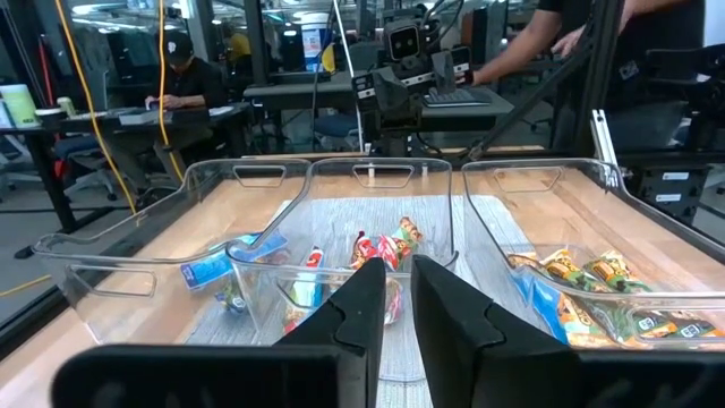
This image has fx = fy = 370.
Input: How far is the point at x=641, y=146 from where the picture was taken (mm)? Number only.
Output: 740
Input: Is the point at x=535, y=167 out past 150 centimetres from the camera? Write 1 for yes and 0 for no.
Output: 0
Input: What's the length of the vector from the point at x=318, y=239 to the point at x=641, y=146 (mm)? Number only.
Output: 696
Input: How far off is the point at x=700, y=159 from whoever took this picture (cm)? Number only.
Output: 68
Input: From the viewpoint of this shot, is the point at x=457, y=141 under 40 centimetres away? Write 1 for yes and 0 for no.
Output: 0
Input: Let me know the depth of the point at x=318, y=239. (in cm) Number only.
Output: 48
